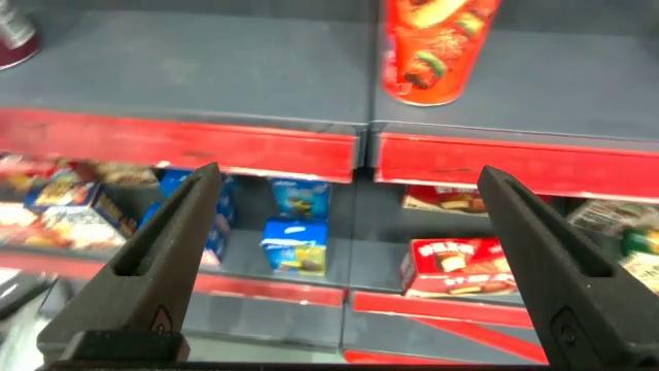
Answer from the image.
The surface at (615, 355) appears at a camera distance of 6.5 centimetres.
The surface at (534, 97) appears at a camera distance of 26.4 centimetres.
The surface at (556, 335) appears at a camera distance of 8.3 centimetres.
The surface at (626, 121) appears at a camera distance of 24.9 centimetres.
